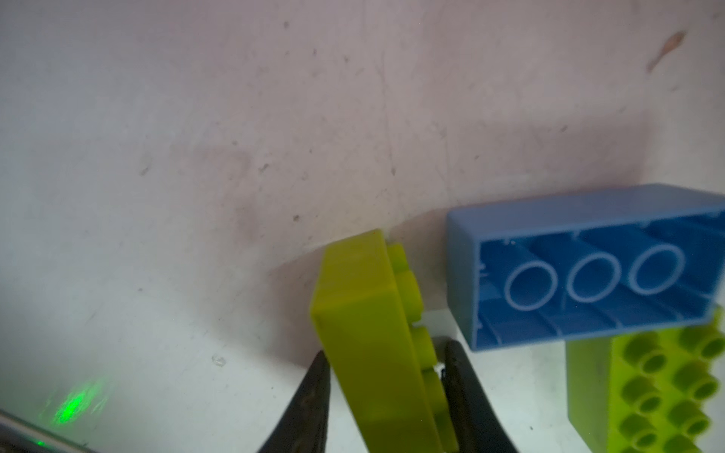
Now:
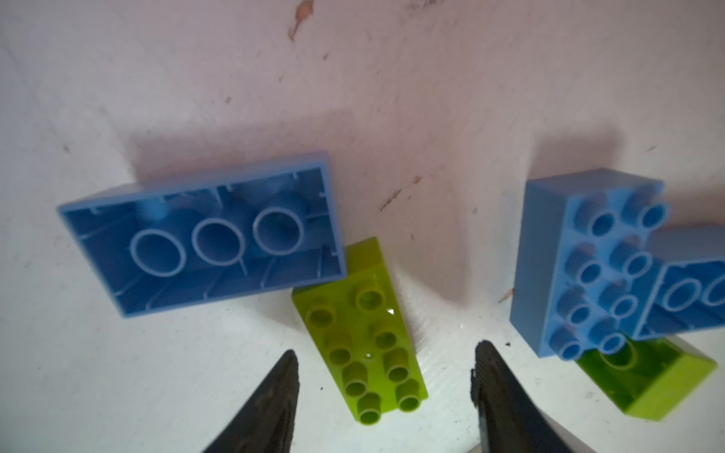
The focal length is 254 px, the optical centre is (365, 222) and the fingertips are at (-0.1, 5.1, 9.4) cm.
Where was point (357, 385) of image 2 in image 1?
[651, 436]
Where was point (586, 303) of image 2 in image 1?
out of view
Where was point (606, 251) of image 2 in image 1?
out of view
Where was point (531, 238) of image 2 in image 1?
out of view
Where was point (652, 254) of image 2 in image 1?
out of view
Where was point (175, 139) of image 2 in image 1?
[499, 165]
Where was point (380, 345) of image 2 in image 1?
[698, 395]
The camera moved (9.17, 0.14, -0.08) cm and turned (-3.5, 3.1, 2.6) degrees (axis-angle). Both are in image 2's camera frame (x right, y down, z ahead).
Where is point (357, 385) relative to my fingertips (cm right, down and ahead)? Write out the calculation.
Match in image 1: (651, 436)
Lens distortion: small
With the camera's turn undone = (651, 436) rotated by (3.5, -3.1, -2.6) degrees = (618, 389)
Shift in x = 618 - 357 = 261 px
Pixels from centre = 618 - 365 = 253 px
Depth = (focal length * move right - pixels from centre * move ahead) / shift = (254 * 9.17 - 253 * (-0.08)) / 261 = (2329.18 - (-20.24)) / 261 = 2349.42 / 261 = 9.0 cm
Right of the camera ~ -0.3 cm
Down from the camera ~ 5.4 cm
From the fingertips = (right, down, depth) - fingertips = (-0.3, 5.4, 9.0) - (-0.1, 5.1, 9.4) = (-0.2, 0.3, -0.4) cm
Between the fingers? yes
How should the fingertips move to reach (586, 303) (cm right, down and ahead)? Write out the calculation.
Match in image 1: out of view, so can't triangulate
Depth by eye ~ 8.5 cm
Right of the camera ~ 7.4 cm
Down from the camera ~ 2.5 cm
From the fingertips = (right, down, depth) - fingertips = (7.4, 2.5, 8.5) - (-0.1, 5.1, 9.4) = (7.5, -2.6, -0.9) cm
Between the fingers? no
